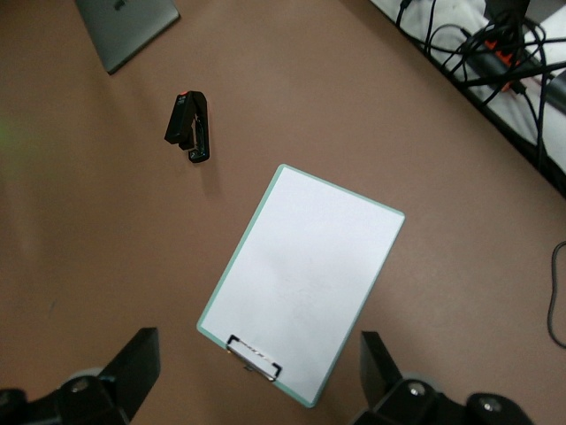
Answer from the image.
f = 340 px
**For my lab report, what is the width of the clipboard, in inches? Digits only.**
8.7

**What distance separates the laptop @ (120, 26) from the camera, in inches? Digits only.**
31.1

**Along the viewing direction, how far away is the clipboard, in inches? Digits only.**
20.5

